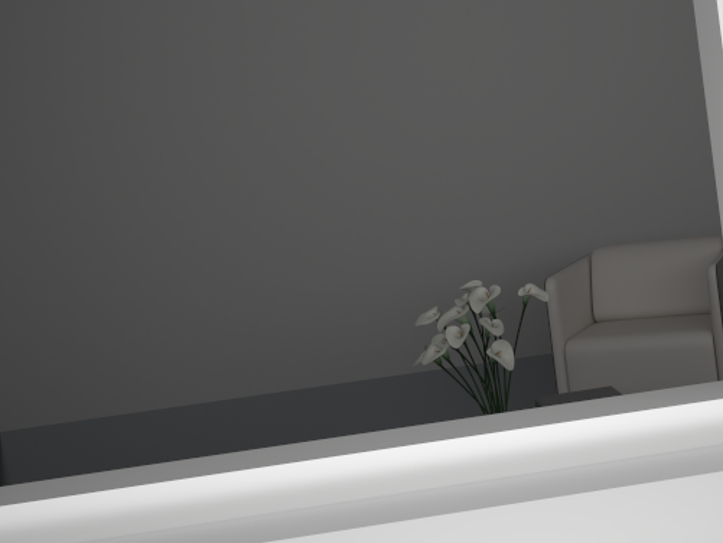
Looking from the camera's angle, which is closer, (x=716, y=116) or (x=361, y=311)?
(x=716, y=116)

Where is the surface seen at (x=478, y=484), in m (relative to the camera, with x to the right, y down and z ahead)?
(0.15, 0.28, 1.70)

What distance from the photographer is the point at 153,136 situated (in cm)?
730

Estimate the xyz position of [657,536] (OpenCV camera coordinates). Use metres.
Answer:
(0.47, 0.42, 2.05)

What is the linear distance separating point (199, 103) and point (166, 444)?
1.96m

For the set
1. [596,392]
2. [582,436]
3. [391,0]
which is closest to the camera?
[582,436]

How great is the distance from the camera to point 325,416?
6.60m

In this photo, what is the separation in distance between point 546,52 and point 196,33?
2.02 metres

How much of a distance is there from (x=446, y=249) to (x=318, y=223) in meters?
0.76

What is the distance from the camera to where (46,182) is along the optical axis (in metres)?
7.32

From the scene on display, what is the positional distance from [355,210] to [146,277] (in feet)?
4.05

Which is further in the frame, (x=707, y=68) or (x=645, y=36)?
(x=645, y=36)

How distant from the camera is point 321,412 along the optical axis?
672cm

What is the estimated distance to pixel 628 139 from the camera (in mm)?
7357

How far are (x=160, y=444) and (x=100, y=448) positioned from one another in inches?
13.0

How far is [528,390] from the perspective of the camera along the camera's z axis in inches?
257

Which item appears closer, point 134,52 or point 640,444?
point 640,444

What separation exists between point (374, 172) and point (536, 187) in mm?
947

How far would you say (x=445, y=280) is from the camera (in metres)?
7.41

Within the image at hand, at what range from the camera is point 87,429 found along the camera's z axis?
7150 mm

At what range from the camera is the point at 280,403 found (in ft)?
23.3

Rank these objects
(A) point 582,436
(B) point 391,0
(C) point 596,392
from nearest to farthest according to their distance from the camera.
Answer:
1. (A) point 582,436
2. (C) point 596,392
3. (B) point 391,0

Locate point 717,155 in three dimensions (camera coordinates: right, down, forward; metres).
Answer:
(0.51, -0.16, 1.77)
